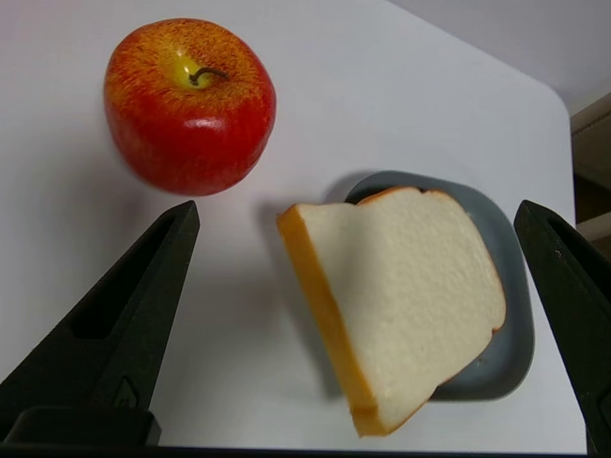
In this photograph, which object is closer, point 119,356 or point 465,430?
point 119,356

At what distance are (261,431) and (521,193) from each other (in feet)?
0.87

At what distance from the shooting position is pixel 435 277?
22.4 centimetres

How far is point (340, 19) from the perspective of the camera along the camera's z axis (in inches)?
12.98

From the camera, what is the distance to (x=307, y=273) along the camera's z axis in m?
0.20

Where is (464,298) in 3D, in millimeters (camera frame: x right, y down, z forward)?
(90, 39, 230)

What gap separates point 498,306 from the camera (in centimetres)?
24.4

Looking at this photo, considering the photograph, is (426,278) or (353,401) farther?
(426,278)

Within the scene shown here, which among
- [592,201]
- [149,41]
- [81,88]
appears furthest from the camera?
[592,201]

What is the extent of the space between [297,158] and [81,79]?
0.437 ft

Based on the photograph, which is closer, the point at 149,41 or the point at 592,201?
the point at 149,41

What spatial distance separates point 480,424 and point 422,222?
0.428ft

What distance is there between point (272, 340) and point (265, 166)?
0.348 ft

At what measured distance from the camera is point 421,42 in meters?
0.35

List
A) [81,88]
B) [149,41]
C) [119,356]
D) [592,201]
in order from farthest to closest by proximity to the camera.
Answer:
[592,201], [81,88], [149,41], [119,356]

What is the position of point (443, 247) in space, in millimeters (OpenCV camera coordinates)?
(80, 11, 237)

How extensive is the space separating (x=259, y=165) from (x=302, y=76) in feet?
0.27

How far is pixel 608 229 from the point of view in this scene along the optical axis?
3.270 feet

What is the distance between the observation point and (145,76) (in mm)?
176

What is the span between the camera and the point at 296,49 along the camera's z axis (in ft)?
0.99

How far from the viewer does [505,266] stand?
27.1 centimetres

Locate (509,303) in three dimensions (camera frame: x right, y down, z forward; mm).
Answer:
(131, 48, 260)

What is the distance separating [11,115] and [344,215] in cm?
18.2
